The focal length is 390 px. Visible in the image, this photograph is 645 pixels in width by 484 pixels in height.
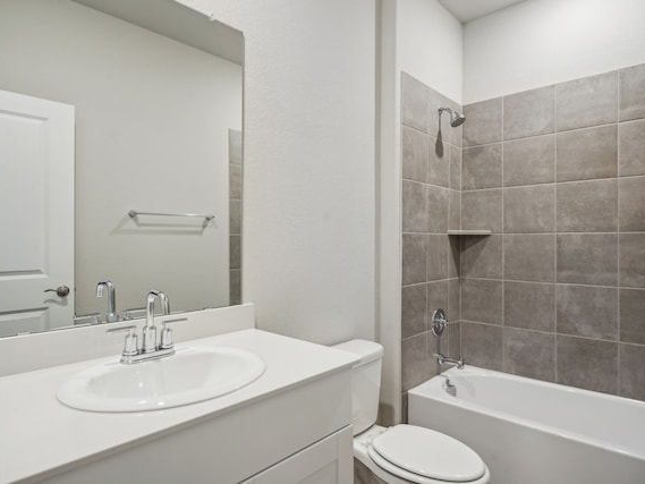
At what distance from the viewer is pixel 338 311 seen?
184 centimetres

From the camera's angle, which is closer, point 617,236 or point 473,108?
point 617,236

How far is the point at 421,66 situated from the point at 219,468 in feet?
7.09

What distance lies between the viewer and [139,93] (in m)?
1.21

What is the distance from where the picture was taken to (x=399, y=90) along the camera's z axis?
6.69ft

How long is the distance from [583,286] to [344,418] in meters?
1.74

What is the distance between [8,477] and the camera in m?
0.54

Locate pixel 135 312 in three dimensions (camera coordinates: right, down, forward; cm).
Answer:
(-56, 21, 118)

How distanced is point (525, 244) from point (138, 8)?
2208mm

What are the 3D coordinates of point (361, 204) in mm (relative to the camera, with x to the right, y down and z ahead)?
(193, -188, 1981)

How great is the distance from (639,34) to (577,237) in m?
1.06

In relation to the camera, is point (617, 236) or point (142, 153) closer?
point (142, 153)

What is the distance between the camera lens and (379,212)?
2.10m

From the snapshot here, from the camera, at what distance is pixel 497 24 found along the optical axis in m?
2.45

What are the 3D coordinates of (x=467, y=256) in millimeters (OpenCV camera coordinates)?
(937, 95, 2550)

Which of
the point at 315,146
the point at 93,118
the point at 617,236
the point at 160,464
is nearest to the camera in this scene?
the point at 160,464

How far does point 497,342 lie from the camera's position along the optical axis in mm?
2431

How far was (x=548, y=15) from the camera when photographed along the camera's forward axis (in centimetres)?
226

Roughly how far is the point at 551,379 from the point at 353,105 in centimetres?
187

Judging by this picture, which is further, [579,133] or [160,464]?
[579,133]

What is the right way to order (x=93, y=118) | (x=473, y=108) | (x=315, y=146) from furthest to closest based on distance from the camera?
1. (x=473, y=108)
2. (x=315, y=146)
3. (x=93, y=118)

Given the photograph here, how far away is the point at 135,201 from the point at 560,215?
7.05ft

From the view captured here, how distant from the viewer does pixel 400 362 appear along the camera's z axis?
2.04 meters
